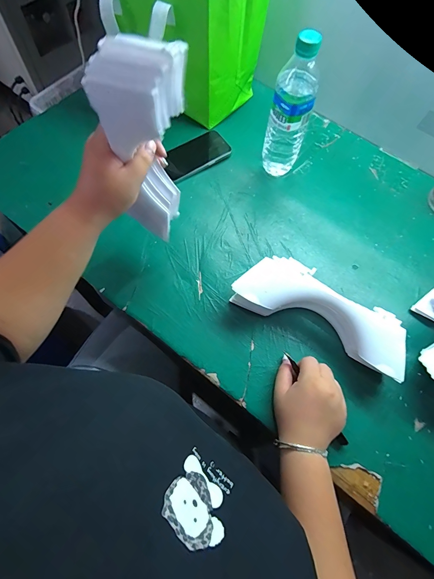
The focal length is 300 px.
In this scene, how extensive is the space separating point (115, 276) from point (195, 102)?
388mm

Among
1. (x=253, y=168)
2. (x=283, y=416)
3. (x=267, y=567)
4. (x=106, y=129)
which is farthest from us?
(x=253, y=168)

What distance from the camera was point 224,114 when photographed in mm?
633

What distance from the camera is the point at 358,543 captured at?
0.995 m

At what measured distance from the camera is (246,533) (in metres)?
0.231

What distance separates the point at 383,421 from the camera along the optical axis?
434 mm

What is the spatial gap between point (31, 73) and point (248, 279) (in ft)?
5.740

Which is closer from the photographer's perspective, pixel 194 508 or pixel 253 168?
pixel 194 508

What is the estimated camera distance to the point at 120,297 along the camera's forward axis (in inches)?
18.95

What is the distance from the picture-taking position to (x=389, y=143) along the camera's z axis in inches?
24.72

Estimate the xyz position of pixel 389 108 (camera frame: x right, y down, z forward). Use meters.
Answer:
(0.350, -0.366, 0.605)

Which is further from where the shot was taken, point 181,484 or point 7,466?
point 181,484

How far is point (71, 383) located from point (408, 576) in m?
1.289

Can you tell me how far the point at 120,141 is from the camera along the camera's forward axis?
0.992 ft

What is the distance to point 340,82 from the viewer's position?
63.5 cm

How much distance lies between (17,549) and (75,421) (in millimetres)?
77

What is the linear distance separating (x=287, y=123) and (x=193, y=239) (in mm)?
242

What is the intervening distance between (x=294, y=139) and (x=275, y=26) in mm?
303

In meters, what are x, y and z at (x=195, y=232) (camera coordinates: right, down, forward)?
(-0.038, -0.102, 0.535)

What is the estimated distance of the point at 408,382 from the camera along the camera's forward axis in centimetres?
46.0

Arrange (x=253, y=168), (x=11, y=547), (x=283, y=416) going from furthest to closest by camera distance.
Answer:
(x=253, y=168) > (x=283, y=416) > (x=11, y=547)

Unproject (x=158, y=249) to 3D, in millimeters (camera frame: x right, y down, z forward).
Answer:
(-101, -69, 517)

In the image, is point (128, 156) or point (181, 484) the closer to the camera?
point (181, 484)
